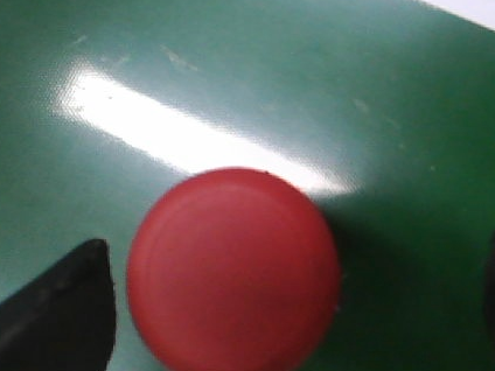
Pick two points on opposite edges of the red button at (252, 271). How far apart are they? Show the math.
True size: about 3.9 cm
Edges: (134, 319), (332, 240)
Apparent size = sqrt((332 - 134)^2 + (319 - 240)^2) = 213 px
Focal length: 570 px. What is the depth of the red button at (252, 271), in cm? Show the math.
Depth = focal length * true size / apparent size = 570 * 3.9 / 213 = 10.4 cm
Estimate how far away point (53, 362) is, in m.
0.090
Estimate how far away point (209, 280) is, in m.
0.106
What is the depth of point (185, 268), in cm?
10.6
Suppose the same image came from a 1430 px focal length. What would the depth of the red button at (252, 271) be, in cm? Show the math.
Depth = focal length * true size / apparent size = 1430 * 3.9 / 213 = 26.2 cm
